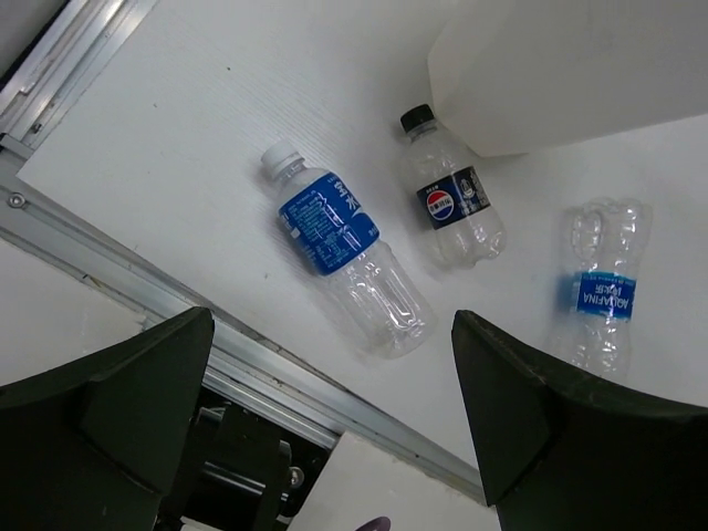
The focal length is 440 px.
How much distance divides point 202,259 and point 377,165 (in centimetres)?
18.7

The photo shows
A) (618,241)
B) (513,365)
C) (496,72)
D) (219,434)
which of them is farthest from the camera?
(618,241)

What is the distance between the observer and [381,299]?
371 mm

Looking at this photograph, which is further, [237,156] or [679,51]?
[237,156]

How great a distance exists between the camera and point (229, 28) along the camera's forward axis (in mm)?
390

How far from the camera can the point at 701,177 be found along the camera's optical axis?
521mm

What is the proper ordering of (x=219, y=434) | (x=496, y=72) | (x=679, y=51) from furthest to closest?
(x=496, y=72) → (x=219, y=434) → (x=679, y=51)

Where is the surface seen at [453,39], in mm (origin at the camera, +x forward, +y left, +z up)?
(379, -95, 203)

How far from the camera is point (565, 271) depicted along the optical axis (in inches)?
18.69

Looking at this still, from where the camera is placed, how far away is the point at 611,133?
32.8 centimetres

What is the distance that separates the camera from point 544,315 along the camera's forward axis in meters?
0.468

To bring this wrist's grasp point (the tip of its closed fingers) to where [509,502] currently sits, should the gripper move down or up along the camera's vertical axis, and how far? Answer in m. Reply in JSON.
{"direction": "down", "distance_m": 0.036}

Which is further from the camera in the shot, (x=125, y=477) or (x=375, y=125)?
(x=375, y=125)

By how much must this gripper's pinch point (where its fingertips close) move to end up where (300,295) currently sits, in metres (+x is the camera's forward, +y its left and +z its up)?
(0.256, 0.037, -0.008)

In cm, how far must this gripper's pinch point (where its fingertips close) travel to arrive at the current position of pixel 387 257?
22.8

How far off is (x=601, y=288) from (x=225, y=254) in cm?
36.5

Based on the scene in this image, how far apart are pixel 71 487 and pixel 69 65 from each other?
1.359 ft

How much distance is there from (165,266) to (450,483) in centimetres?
35.3

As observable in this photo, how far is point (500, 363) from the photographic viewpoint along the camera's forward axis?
102 millimetres

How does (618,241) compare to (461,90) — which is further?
(618,241)

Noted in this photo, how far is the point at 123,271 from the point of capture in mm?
376

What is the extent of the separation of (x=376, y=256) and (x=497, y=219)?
121 mm

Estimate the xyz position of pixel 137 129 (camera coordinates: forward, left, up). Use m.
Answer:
(0.372, 0.179, 0.121)

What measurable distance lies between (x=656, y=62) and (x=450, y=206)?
0.181 metres

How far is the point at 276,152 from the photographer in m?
0.362

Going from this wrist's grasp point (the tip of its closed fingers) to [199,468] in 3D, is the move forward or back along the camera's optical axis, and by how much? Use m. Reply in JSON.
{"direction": "forward", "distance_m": 0.101}

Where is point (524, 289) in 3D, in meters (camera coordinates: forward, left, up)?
(0.462, -0.191, -0.021)
